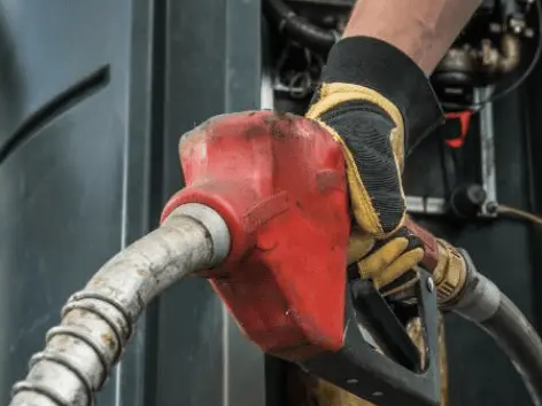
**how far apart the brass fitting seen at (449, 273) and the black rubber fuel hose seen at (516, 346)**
13.3 centimeters

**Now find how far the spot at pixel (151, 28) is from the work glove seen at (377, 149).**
30.8 centimeters

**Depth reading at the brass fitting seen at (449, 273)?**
119.6 centimeters

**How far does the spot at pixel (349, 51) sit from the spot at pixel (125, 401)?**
32.0 centimeters

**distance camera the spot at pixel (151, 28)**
120.7 centimeters

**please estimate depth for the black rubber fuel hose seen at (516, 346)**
129.3 centimeters

